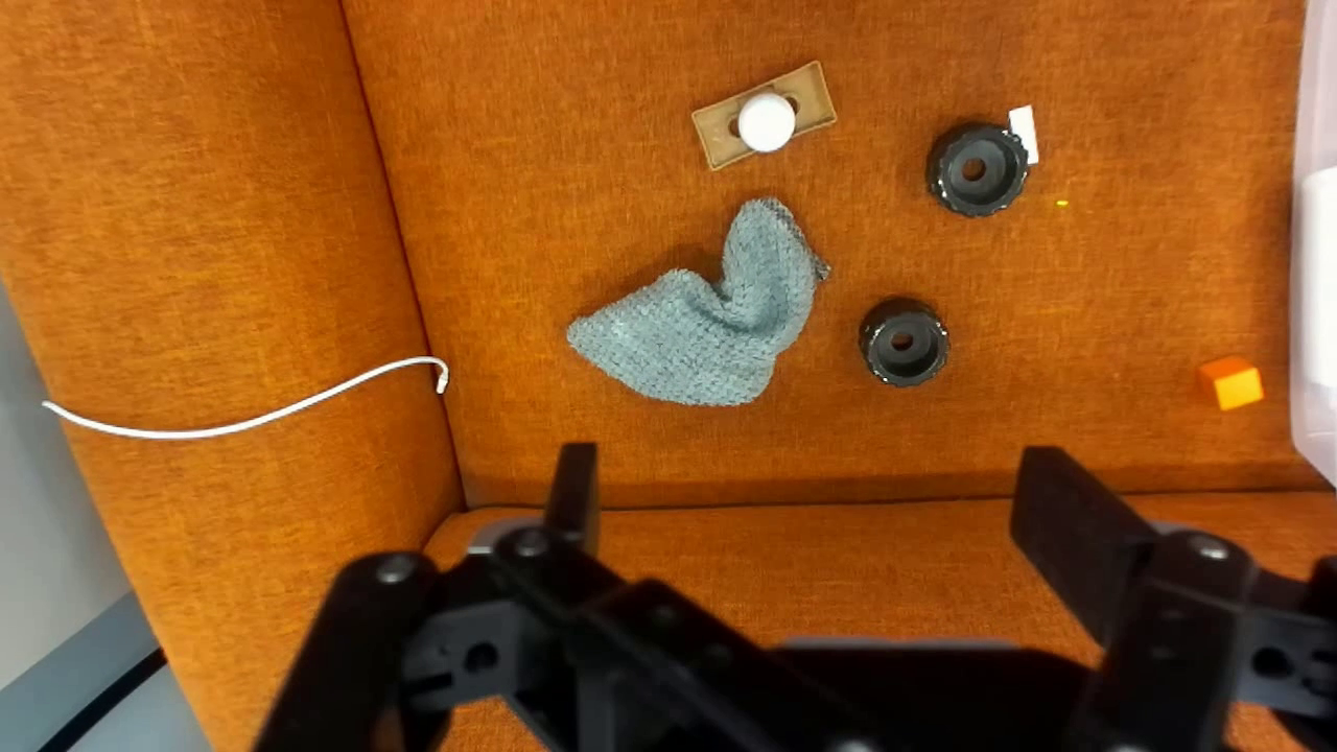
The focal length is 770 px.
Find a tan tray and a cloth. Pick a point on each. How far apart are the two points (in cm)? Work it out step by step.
Tan tray: at (815, 96), depth ≈ 51.8 cm
Cloth: at (721, 350), depth ≈ 51.8 cm
Offset in the image plane ≈ 18.3 cm
Depth offset = 51.8 - 51.8 = 0.0 cm
Distance = √(offset in the image plane² + depth offset²) = √(18.3² + 0.0²) = 18.3 cm
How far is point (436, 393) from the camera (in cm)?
64.0
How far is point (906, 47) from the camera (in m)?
0.505
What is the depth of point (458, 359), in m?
0.619
